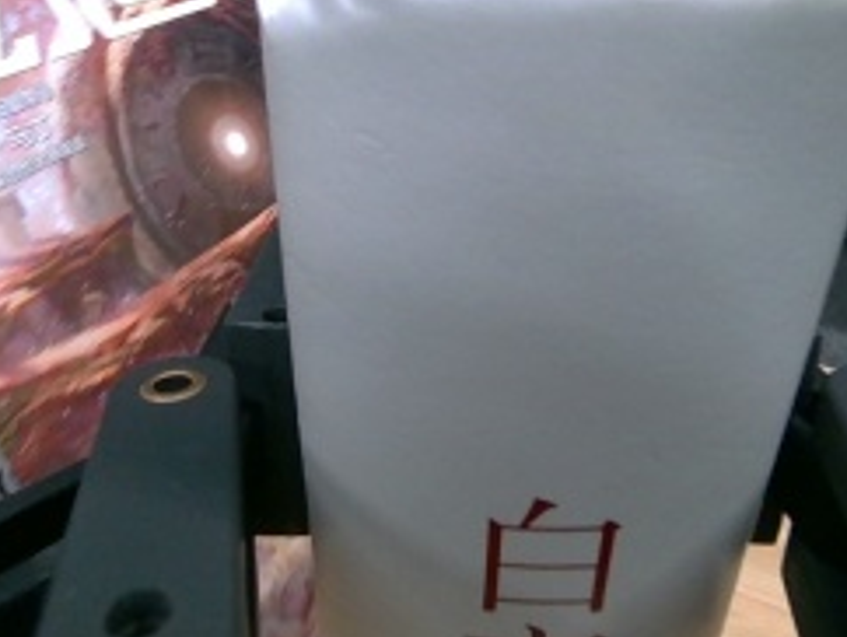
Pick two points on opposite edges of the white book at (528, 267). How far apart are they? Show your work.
Real span ~ 4.5 cm
Endpoints: (285, 267), (834, 267)
Apparent span = 834 - 285 = 549 px
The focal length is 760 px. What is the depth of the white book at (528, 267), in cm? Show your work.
Distance = focal length * real span / apparent span = 760 * 4.5 / 549 = 6.2 cm
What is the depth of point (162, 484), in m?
0.061
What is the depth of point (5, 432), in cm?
20.0
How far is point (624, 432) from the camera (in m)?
0.064
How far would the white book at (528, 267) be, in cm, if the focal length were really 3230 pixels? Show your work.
Distance = focal length * real span / apparent span = 3230 * 4.5 / 549 = 26.5 cm
